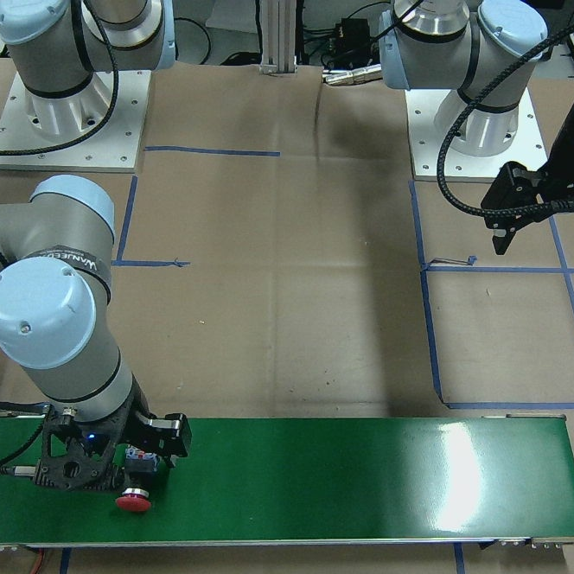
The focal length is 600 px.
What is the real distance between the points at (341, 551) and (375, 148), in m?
0.70
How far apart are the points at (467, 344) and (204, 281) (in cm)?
42.0
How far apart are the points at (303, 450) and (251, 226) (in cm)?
41.4
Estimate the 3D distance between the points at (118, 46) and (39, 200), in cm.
46.5
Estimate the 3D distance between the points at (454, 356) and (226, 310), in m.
0.35
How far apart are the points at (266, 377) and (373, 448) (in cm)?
19.9
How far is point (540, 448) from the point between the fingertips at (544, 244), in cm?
30.5
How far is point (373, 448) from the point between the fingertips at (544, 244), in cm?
33.0
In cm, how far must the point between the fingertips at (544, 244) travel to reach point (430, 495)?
33.6
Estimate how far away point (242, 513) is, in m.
0.71
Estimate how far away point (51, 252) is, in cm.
50.1
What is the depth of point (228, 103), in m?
1.15
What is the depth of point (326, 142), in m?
1.11
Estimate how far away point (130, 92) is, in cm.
113.9
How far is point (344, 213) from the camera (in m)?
1.04
